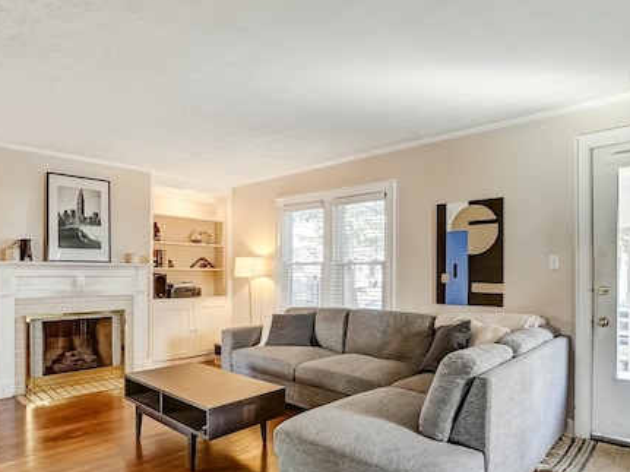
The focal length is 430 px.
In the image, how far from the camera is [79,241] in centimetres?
494

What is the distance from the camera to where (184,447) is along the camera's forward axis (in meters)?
3.00

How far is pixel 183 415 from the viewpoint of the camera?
2.88 meters

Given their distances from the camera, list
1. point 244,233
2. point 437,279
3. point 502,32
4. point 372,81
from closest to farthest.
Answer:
point 502,32, point 372,81, point 437,279, point 244,233

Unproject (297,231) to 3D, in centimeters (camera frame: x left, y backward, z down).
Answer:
(20, -535, -4)

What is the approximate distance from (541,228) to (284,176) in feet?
10.5

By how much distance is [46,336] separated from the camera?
4.73m

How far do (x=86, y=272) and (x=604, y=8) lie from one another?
5.03 meters

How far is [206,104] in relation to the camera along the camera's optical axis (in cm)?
334

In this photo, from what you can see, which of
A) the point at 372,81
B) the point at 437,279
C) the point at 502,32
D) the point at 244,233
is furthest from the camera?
the point at 244,233

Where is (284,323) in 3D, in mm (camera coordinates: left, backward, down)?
(301, -4421, 904)

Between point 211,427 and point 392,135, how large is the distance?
285cm

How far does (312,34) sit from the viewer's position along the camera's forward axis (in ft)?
7.70

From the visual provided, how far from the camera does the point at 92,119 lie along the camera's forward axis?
3725 mm

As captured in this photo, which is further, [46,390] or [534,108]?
[46,390]

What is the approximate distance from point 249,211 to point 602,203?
4233mm

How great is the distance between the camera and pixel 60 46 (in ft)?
8.34

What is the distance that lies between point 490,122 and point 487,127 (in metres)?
0.09

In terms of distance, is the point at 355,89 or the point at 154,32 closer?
the point at 154,32

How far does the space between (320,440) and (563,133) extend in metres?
2.84

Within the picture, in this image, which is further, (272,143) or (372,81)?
(272,143)

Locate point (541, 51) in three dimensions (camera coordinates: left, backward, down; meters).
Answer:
(-1.28, -2.44, -1.03)

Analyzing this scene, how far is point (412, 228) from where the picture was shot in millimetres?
4155
